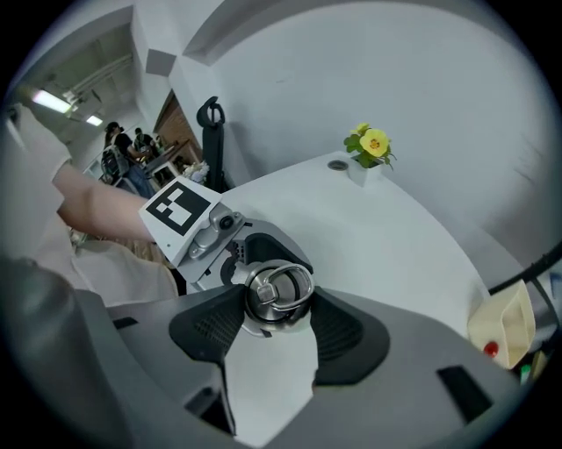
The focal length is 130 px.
**What's the range from the camera to the surface at (200, 295)?**
6.4 cm.

**Report the depth value at the surface at (252, 156).**
104.2 cm.

**Say the depth of the surface at (176, 201).**
12.4 cm.

**From the camera's viewpoint, is the surface at (320, 274) closer in than the surface at (259, 226)? Reply YES or NO.**
NO.

**In three-dimensional space, how far apart are the surface at (349, 195) and the surface at (185, 275)?**
36.4 cm.

**Can you measure the surface at (252, 156) to the surface at (259, 226)?**
105.2 cm.

**How far does the camera sit from the surface at (185, 275)?**
11.9 cm.

**What is the depth value of the surface at (349, 195)?**
31.8 cm.

